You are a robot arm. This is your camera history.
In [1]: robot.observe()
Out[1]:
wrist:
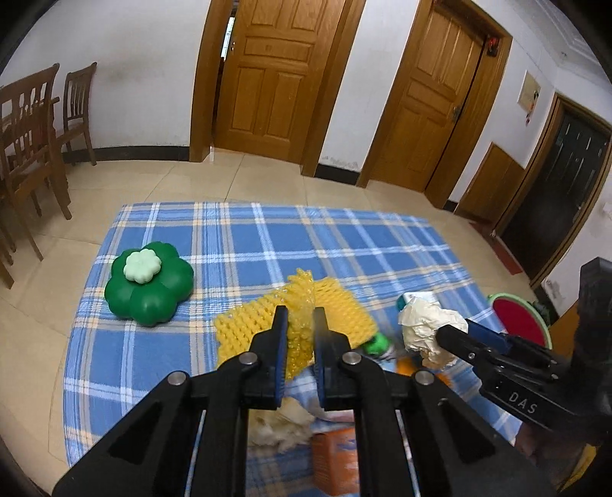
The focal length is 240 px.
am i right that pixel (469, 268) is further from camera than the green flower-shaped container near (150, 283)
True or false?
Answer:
True.
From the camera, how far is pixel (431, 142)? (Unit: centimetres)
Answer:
179.3
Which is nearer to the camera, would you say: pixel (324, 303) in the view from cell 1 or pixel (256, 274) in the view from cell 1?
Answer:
pixel (324, 303) in the view from cell 1
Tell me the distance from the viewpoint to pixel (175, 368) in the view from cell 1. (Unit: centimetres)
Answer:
15.3
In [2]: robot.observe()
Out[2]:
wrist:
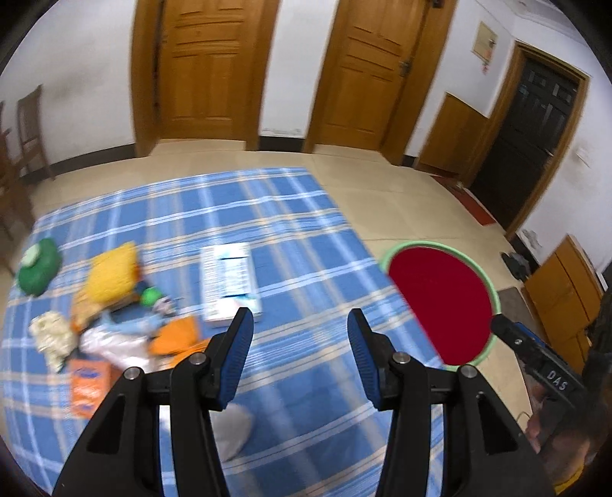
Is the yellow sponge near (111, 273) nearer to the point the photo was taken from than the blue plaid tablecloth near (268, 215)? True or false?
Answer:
True.
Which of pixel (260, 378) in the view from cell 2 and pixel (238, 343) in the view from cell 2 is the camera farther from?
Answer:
pixel (260, 378) in the view from cell 2
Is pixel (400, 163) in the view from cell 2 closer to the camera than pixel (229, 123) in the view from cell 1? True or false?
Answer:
False.
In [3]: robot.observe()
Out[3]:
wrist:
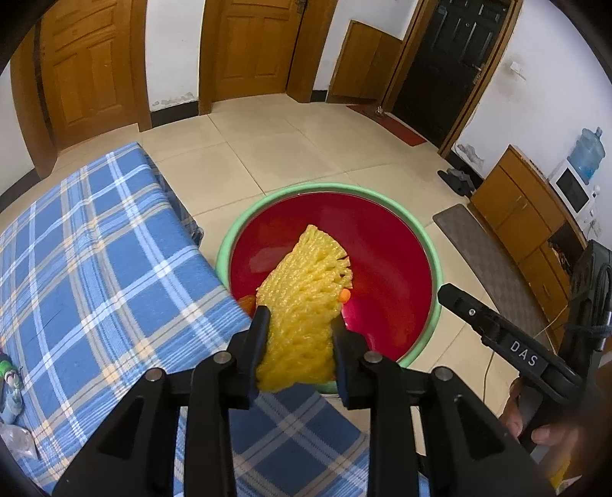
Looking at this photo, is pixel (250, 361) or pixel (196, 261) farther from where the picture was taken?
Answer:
pixel (196, 261)
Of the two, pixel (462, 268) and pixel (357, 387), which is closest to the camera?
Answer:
pixel (357, 387)
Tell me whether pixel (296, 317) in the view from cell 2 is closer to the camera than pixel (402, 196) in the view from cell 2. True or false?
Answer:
True.
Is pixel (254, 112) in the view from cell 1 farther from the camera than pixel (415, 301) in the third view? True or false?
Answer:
True.
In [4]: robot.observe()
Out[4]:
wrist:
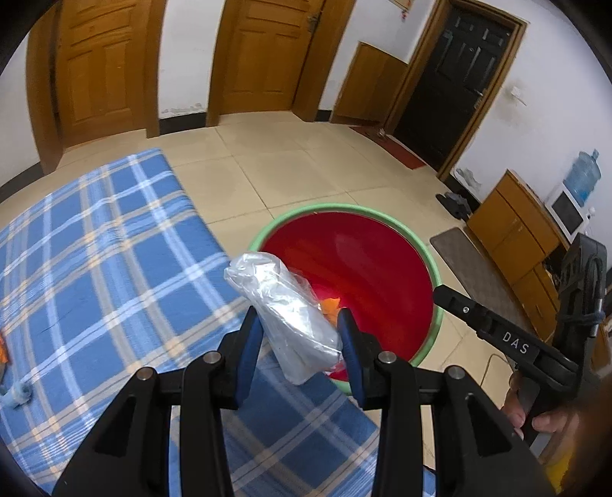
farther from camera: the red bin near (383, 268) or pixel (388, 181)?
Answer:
pixel (388, 181)
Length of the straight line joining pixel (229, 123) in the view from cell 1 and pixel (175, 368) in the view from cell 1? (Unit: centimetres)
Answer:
196.7
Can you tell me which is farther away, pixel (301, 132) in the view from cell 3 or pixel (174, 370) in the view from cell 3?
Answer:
pixel (301, 132) in the view from cell 3
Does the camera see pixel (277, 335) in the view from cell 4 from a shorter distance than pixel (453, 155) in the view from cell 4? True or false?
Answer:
True.
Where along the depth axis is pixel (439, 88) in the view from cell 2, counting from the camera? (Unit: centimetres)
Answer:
140.4
